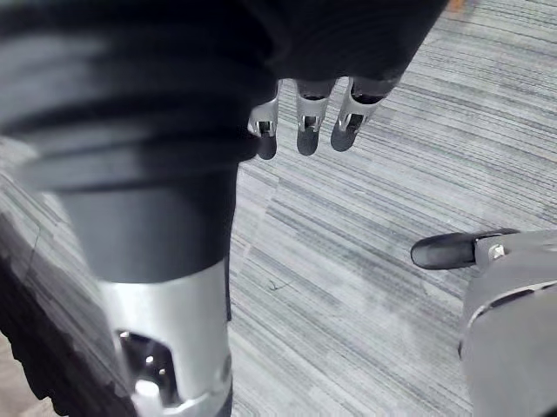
front-most of the spot at (247,234), the spot at (270,85):
spot at (270,85)
front-most of the spot at (110,50), the spot at (417,317):
spot at (110,50)
front-most of the spot at (325,157), the spot at (351,108):
spot at (351,108)
